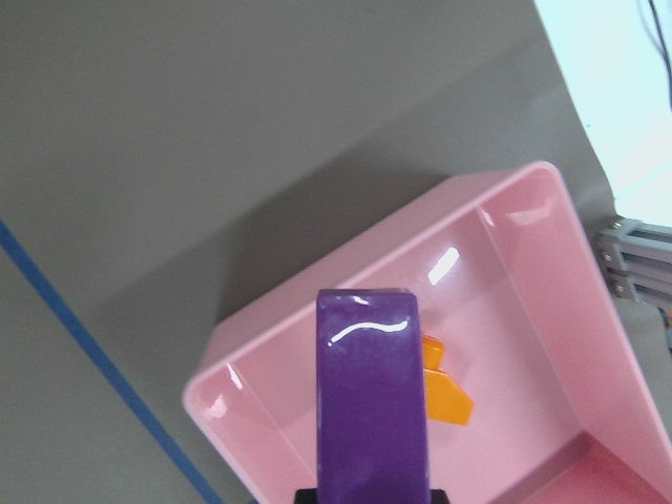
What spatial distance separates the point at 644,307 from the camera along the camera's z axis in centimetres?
43.9

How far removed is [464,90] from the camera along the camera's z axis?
36.6 cm

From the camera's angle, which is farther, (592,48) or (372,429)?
(592,48)

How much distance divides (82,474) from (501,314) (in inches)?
13.53

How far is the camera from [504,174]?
0.934 feet

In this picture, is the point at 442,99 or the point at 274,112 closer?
the point at 274,112

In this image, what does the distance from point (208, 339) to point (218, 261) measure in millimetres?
58

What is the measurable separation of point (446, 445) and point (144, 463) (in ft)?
0.799

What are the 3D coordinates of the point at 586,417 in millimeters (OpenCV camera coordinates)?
(223, 145, 434)

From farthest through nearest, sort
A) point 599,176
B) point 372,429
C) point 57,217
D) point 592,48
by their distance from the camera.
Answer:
point 592,48 → point 599,176 → point 57,217 → point 372,429

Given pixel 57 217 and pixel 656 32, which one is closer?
pixel 57 217

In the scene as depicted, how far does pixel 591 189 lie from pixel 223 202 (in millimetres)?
298

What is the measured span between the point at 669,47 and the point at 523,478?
47.2cm

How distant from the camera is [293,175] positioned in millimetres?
349

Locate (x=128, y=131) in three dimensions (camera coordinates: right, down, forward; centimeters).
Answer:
(-13.6, -8.1, 31.9)

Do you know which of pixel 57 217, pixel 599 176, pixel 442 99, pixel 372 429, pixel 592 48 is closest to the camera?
pixel 372 429

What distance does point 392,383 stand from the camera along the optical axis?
0.129 meters

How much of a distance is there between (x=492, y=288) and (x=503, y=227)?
2.32 inches

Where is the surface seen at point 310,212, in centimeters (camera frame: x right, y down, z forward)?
(-1.9, -3.1, 35.6)

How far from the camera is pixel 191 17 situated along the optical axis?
1.035 feet

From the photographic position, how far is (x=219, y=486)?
379 mm

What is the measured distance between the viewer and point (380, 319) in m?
0.132

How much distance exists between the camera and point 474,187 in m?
0.302
